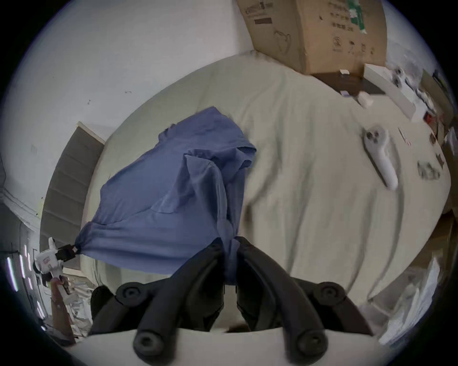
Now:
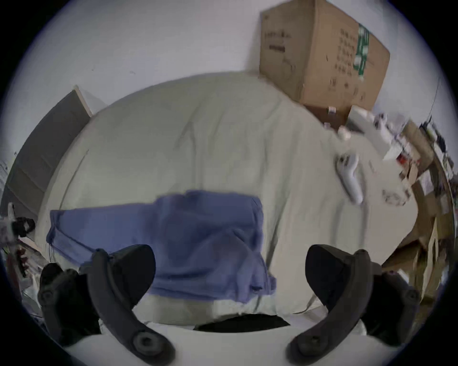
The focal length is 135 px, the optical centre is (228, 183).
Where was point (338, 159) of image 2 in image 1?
[365, 134]
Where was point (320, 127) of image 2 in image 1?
[337, 97]
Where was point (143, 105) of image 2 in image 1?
[148, 121]
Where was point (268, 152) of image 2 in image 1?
[282, 145]
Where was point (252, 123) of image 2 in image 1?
[259, 112]
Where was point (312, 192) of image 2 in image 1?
[339, 187]
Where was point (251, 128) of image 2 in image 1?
[258, 119]
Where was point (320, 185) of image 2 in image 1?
[348, 176]
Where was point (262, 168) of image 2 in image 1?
[278, 167]
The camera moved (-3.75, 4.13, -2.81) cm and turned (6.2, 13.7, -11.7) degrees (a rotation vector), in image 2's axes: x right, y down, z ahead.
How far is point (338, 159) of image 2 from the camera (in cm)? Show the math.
Match in image 1: (365, 134)
Lens distortion: too large to triangulate
Estimated depth ≈ 28.3 cm
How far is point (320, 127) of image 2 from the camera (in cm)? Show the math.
Match in image 1: (337, 97)
Lens distortion: too large to triangulate
Estimated depth ≈ 35.8 cm
